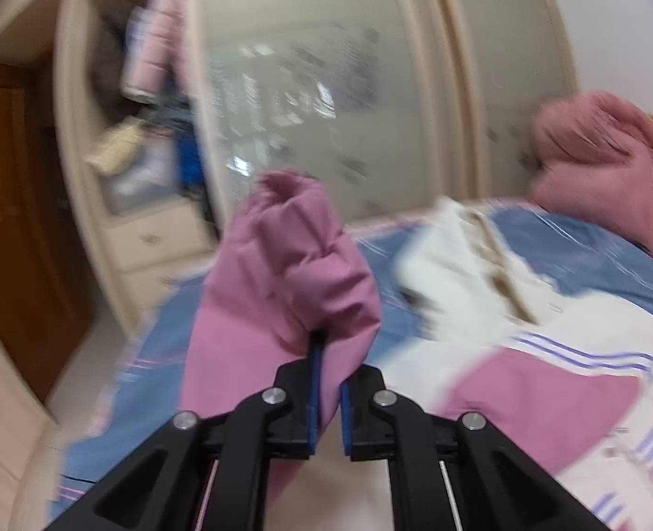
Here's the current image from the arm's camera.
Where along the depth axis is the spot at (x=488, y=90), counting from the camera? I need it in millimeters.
882
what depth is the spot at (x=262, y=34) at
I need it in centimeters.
70.9
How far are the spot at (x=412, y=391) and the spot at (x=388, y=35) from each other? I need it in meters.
1.073
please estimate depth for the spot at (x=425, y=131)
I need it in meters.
0.925
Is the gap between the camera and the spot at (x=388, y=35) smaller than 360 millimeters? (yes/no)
no
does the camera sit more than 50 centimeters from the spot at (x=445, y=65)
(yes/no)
yes
